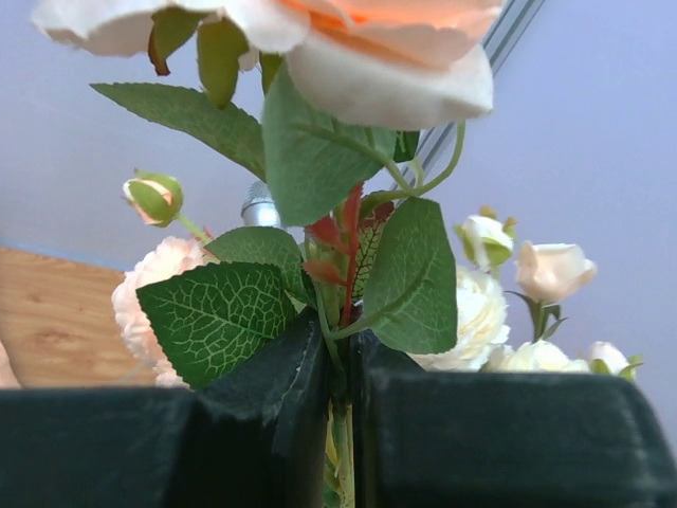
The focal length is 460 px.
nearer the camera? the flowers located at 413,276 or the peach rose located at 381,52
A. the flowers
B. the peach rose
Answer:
B
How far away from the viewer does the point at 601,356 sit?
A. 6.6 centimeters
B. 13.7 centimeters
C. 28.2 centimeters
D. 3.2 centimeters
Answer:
C
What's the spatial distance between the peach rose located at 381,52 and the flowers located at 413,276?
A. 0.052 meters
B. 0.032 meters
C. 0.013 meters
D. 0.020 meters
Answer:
A
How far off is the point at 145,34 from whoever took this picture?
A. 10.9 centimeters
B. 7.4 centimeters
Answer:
B
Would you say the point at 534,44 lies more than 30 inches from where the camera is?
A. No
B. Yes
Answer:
A
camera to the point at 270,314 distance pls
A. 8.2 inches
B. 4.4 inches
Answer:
B
